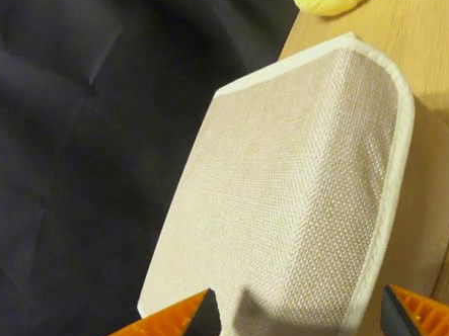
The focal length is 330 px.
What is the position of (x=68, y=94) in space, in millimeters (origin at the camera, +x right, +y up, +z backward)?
(-424, 213, -797)

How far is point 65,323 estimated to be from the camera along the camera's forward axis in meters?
0.835

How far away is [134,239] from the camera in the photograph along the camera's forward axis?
91.2 cm

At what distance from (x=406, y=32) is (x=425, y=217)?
0.326 m

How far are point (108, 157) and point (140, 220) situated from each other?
8.53 inches

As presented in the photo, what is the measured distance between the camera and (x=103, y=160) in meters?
0.858

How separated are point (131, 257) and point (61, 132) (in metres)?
0.437

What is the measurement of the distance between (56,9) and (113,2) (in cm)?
17.1

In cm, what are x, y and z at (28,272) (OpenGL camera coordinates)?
(-58.1, -33.7, -79.2)

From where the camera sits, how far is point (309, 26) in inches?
24.34

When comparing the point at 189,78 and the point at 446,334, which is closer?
the point at 446,334

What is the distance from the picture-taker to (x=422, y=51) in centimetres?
34.2

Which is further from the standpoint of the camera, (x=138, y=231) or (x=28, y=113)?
(x=138, y=231)

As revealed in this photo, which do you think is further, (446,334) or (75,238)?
(75,238)

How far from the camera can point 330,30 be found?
54.5 centimetres

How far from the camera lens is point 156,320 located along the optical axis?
0.406 ft

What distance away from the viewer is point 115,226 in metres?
0.889
